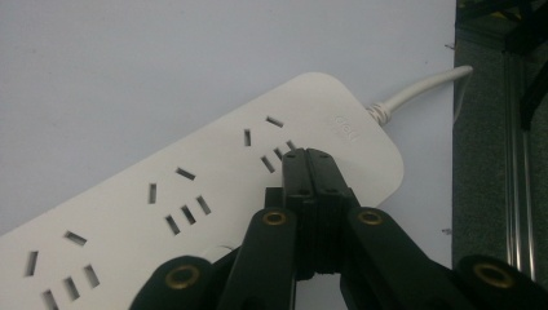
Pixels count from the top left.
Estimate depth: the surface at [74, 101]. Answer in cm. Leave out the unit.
14.8

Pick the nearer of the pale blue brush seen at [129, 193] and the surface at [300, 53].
not in view

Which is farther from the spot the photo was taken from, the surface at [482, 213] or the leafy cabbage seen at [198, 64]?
not in the image

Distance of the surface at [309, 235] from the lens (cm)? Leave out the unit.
7.7

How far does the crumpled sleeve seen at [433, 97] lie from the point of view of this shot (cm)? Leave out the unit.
can't see any crumpled sleeve

